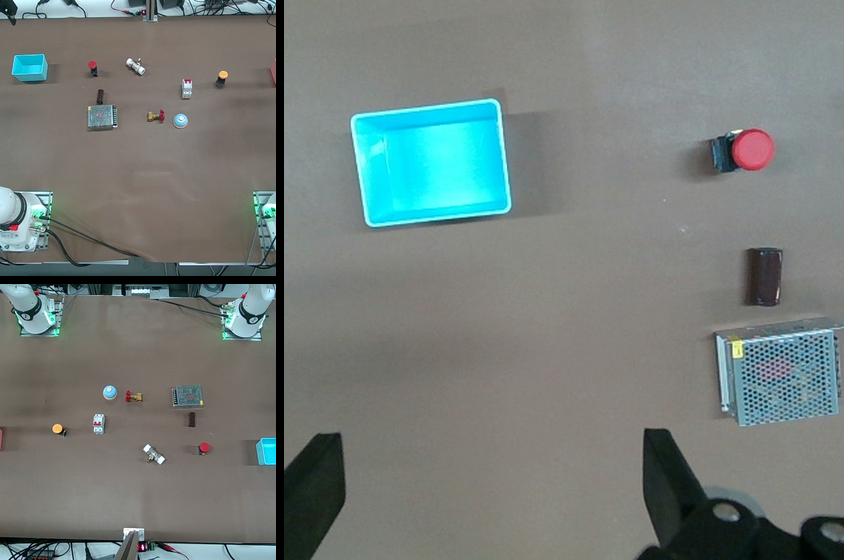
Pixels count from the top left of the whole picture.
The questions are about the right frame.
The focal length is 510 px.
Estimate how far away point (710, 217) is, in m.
0.56
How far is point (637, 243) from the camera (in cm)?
56.5
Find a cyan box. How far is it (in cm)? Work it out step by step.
Pixel: (432, 198)
Edges: (358, 173), (504, 155)
Apparent size = √((504 − 358)² + (173 − 155)²) = 147 px
Actual size ≈ 15.5 cm
Distance = focal length × actual size ÷ apparent size = 510 × 15.5 ÷ 147 = 53.8 cm
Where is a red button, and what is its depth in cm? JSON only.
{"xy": [750, 150], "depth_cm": 47.4}
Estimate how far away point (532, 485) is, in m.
0.61
